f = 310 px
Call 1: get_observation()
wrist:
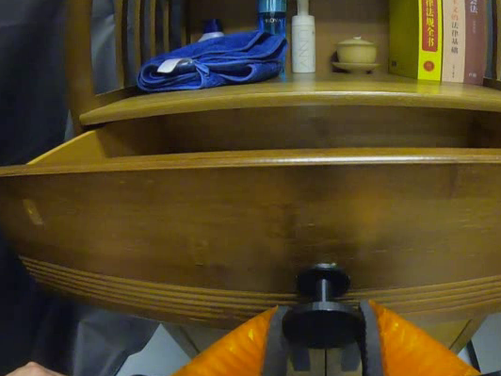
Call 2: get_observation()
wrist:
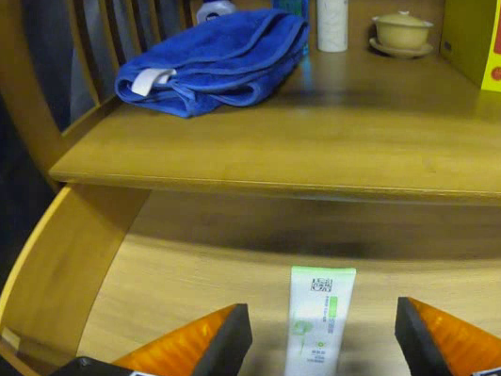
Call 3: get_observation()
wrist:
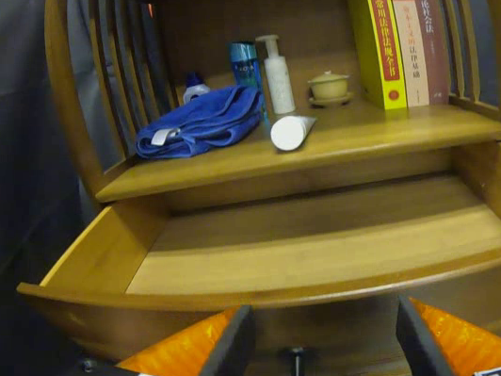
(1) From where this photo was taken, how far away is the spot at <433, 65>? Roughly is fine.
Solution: Maybe 16 inches.
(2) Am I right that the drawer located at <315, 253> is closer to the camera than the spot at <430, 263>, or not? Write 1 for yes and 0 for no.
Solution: 0
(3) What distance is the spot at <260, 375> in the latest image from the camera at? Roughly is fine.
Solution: Maybe 8 inches.
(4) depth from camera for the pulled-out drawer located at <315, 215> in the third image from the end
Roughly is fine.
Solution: Looks like 6 inches.
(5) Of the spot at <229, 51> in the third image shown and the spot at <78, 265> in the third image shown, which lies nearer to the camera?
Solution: Pretty sure it's the spot at <78, 265> in the third image shown.
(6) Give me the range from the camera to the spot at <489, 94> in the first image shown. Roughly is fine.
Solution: Estimated at 11 inches.
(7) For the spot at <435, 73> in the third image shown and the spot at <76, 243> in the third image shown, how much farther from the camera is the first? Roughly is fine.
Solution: 3 inches behind.
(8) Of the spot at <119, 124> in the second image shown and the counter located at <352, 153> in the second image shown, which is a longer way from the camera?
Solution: Probably the spot at <119, 124> in the second image shown.
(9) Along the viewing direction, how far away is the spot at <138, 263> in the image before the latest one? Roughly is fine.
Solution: Around 13 inches.
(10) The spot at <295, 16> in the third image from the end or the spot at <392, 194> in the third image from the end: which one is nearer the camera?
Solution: Pretty sure it's the spot at <392, 194> in the third image from the end.
